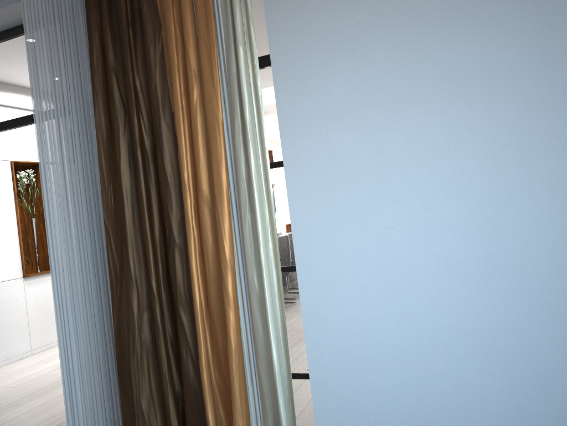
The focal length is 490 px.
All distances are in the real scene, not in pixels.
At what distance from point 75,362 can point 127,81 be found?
147cm

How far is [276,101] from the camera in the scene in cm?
216

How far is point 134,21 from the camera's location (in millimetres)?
2324

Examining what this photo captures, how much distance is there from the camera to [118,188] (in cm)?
228

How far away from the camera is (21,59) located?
3012mm

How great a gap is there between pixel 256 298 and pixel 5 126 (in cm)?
207

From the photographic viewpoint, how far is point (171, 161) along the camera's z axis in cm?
226

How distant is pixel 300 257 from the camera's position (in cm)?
214

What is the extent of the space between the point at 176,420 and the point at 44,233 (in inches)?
201

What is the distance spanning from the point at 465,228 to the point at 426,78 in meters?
0.60

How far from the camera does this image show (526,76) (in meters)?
1.80

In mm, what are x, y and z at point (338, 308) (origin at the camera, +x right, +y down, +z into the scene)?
(234, 458, 2085)

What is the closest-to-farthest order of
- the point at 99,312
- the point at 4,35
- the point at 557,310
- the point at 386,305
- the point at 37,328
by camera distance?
the point at 557,310, the point at 386,305, the point at 99,312, the point at 4,35, the point at 37,328

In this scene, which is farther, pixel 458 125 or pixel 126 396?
pixel 126 396

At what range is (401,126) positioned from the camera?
1968mm

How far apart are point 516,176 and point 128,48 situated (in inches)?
69.2

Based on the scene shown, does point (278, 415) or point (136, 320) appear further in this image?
point (136, 320)

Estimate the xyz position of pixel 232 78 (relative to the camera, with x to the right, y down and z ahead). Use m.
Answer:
(-0.22, -0.53, 2.15)

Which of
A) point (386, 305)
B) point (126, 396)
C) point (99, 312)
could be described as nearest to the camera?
point (386, 305)

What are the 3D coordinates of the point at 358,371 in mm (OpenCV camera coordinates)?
(315, 720, 2060)

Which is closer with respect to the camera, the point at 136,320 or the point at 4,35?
the point at 136,320

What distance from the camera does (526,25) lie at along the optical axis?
179 cm

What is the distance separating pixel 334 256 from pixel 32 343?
17.5 feet
